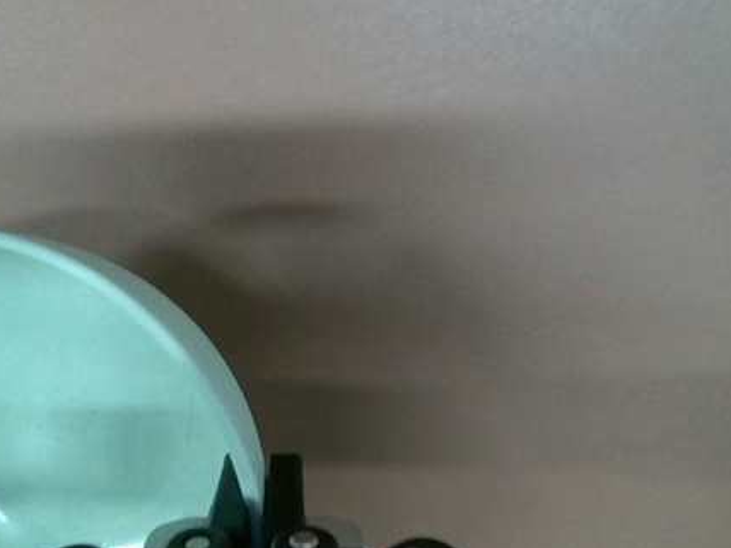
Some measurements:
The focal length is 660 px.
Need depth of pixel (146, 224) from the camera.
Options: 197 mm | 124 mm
197 mm
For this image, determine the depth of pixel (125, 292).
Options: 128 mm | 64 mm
128 mm
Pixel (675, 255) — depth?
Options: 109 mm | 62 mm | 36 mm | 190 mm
190 mm
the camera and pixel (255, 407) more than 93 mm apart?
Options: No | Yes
Yes
